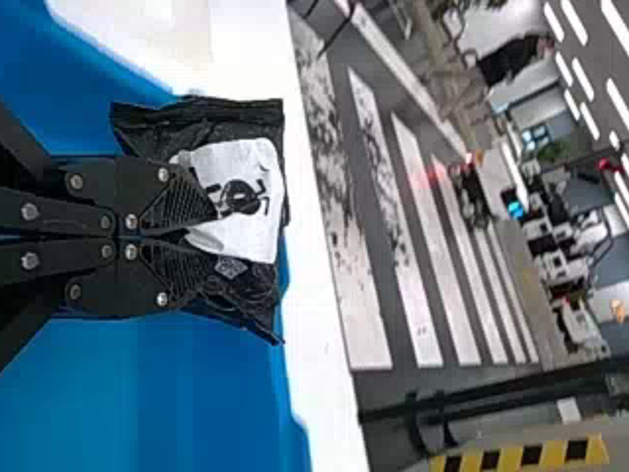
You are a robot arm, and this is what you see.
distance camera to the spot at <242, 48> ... 1.7 ft
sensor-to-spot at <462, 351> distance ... 9.7 ft
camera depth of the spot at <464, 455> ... 6.4 ft
